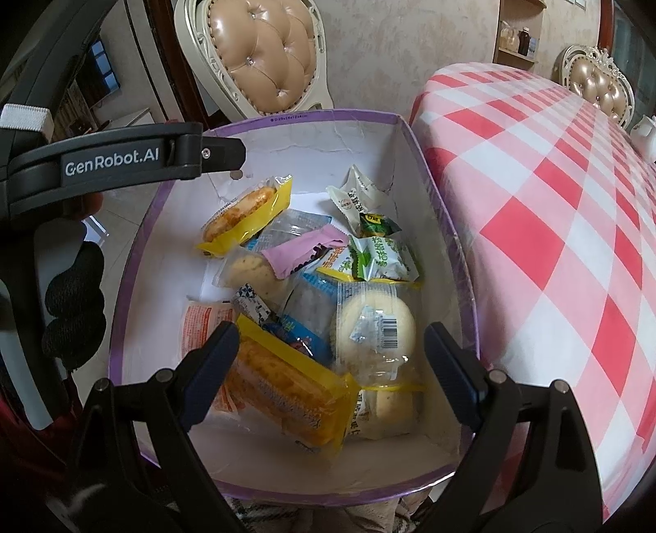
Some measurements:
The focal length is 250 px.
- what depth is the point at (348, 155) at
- 27.8cm
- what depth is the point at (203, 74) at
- 34.0cm
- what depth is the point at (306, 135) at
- 26.0cm
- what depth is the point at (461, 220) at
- 14.8cm
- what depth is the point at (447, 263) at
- 15.8cm
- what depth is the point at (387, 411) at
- 18.2cm
